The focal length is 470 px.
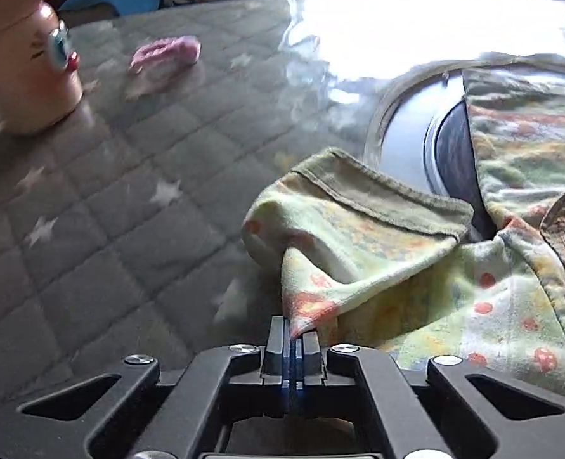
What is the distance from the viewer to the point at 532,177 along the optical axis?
0.265 m

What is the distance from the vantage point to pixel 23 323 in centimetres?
23.3

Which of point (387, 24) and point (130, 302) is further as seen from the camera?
point (387, 24)

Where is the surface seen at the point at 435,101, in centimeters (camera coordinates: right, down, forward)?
(11.8, -9.8, 34.0)

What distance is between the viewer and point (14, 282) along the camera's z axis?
0.256 meters

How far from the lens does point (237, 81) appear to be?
1.272ft

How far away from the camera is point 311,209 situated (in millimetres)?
234

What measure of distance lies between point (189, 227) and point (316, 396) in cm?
18.0

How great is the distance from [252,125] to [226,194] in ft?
0.246

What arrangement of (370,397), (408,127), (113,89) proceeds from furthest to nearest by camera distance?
(113,89)
(408,127)
(370,397)

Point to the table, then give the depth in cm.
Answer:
(66, 212), 29.5 cm

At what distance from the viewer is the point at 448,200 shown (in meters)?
0.237

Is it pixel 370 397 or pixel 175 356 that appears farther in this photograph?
pixel 175 356

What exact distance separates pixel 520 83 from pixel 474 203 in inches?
6.18

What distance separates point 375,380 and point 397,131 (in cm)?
25.1

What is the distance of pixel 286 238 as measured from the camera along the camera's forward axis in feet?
0.710

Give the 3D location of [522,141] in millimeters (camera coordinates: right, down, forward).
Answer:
(164, -59, 290)

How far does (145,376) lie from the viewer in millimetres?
90
